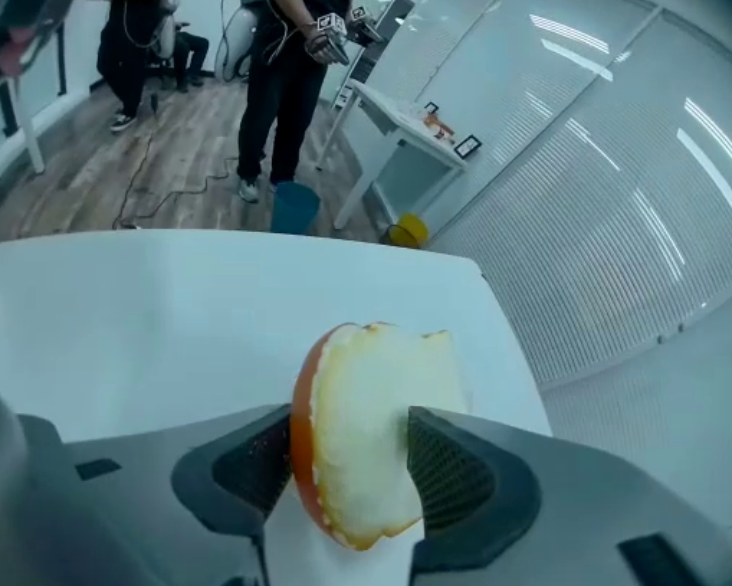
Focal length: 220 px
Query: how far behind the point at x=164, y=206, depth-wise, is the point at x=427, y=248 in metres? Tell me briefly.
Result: Estimated 0.612 metres.
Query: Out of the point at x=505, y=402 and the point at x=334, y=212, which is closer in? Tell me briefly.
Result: The point at x=505, y=402, I think.
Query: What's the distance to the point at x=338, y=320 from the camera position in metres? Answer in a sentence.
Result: I'd say 0.170 metres.
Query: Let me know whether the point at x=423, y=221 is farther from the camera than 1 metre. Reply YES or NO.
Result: YES
